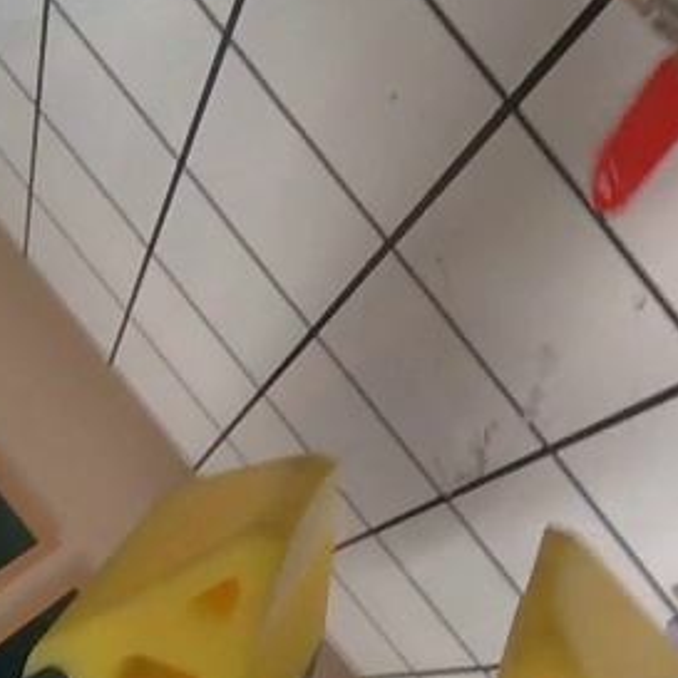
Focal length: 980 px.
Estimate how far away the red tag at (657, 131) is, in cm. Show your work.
True size: about 1.6 cm
Edges: (626, 109), (675, 144)
Apparent size = sqrt((675 - 626)^2 + (144 - 109)^2) = 60 px
Distance = focal length * true size / apparent size = 980 * 1.6 / 60 = 26.1 cm
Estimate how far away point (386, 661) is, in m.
0.678
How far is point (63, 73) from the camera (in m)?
0.492
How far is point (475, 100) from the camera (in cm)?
29.7
